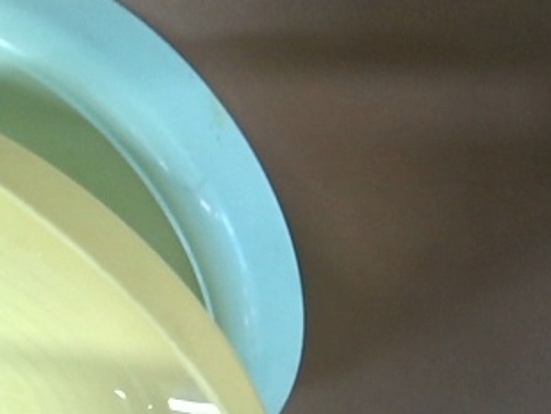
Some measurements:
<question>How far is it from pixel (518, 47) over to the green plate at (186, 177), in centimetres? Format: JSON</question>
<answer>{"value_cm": 7.9}</answer>
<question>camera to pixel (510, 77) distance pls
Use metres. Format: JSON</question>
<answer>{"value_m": 0.142}</answer>
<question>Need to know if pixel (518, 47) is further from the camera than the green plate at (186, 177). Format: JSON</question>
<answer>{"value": false}</answer>
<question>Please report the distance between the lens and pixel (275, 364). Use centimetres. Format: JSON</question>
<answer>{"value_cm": 18.7}</answer>
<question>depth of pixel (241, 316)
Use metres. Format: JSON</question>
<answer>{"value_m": 0.176}</answer>
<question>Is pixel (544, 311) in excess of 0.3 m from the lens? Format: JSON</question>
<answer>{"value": false}</answer>
